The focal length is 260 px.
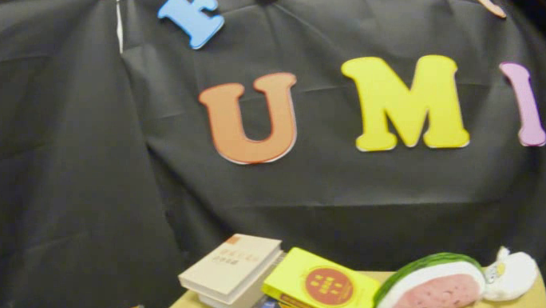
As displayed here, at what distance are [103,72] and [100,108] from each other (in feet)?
0.582

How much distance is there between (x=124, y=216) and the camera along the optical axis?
0.783 metres

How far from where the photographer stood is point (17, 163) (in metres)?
0.474

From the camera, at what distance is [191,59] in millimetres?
919

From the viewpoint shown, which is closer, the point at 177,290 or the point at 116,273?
the point at 116,273

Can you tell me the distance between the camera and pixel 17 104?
0.481 metres

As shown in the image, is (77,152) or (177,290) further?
(177,290)

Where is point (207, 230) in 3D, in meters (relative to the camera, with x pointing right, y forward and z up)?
(-0.258, 0.962, -0.346)

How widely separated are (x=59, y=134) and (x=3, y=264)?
522mm

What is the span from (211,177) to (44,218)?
61.5cm

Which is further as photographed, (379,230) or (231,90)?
(231,90)

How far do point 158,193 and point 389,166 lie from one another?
848 millimetres

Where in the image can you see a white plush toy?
(509, 275)

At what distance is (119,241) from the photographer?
741mm

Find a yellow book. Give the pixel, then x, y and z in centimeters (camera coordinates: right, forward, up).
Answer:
(322,288), at (13.1, 50.6, -33.7)

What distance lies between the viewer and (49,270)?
48.7cm

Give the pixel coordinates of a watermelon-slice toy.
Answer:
(430, 287)

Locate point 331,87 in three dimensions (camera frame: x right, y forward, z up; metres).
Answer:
(0.188, 0.761, 0.237)

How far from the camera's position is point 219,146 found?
92.0 cm

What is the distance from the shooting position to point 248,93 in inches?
34.06
